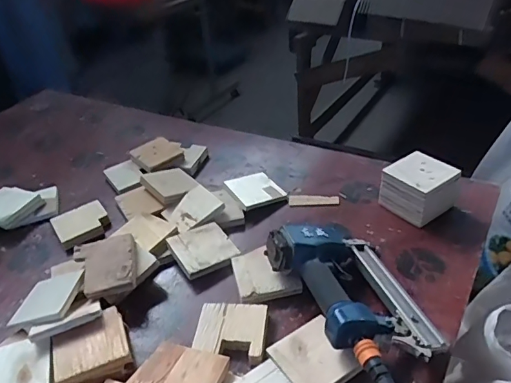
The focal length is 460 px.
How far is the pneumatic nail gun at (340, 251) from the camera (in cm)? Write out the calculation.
Edges: (267, 236), (447, 344)
Real span ~ 28.1 cm
Span in pixels = sqrt((447 - 267)**2 + (344 - 236)**2) = 210 px
Depth = focal length * real span / span in pixels = 460 * 28.1 / 210 = 61.6 cm
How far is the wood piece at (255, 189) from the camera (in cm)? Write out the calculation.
Edges: (224, 181), (287, 198)
Real span ~ 12.1 cm
Span in pixels = sqrt((287 - 224)**2 + (198 - 181)**2) = 65 px
Depth = focal length * real span / span in pixels = 460 * 12.1 / 65 = 85.6 cm
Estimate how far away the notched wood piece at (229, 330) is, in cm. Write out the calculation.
Edges: (194, 335), (265, 335)
Real span ~ 9.4 cm
Span in pixels = 265 - 194 = 71 px
Depth = focal length * real span / span in pixels = 460 * 9.4 / 71 = 60.9 cm
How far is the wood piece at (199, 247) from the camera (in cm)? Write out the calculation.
Edges: (176, 261), (229, 238)
Real span ~ 9.3 cm
Span in pixels = sqrt((229 - 176)**2 + (261 - 238)**2) = 58 px
Depth = focal length * real span / span in pixels = 460 * 9.3 / 58 = 73.8 cm
